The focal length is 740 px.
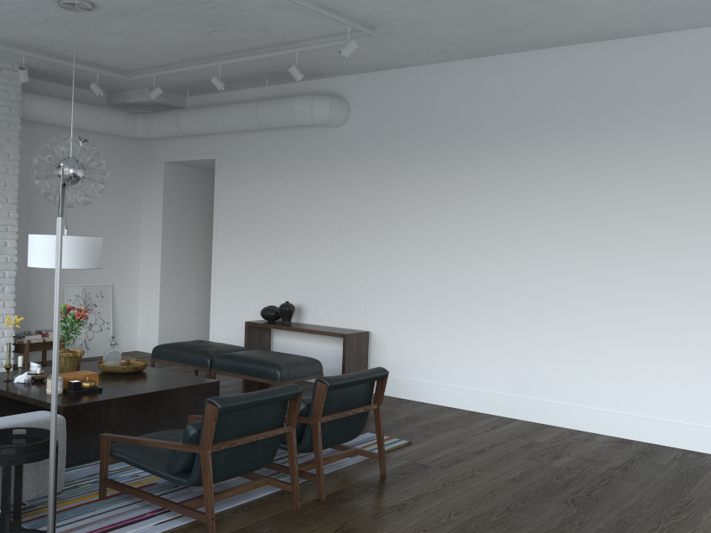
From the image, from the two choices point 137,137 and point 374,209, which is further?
point 137,137

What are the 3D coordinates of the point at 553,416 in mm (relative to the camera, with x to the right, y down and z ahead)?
(1682, 1269, 6318)

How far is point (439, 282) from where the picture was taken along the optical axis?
23.0ft

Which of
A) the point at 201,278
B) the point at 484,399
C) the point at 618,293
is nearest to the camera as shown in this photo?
the point at 618,293

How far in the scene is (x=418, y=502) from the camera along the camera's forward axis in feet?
14.1

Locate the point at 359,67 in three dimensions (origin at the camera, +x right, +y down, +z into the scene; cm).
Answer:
(4, -196, 729)

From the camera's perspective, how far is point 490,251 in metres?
6.68

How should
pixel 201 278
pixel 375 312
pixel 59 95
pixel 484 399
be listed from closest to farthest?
pixel 484 399 < pixel 375 312 < pixel 59 95 < pixel 201 278

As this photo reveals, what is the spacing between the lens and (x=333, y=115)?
24.6ft

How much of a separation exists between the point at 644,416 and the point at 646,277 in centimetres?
110

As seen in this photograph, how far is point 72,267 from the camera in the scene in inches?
176

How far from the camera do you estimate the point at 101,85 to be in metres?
8.61

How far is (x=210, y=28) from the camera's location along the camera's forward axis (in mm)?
6127

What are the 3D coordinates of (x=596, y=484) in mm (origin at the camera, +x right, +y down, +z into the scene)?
(1536, 1391, 4752)

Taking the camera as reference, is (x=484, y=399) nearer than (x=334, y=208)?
Yes

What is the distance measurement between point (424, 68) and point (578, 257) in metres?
2.36

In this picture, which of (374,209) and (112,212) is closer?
(374,209)

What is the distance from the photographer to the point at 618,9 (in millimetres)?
5279

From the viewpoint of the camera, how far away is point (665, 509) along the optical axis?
171 inches

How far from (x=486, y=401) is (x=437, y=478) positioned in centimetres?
203

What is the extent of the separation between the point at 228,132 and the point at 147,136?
1.09m

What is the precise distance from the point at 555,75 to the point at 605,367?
249 centimetres

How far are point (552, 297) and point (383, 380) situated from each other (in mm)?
2203
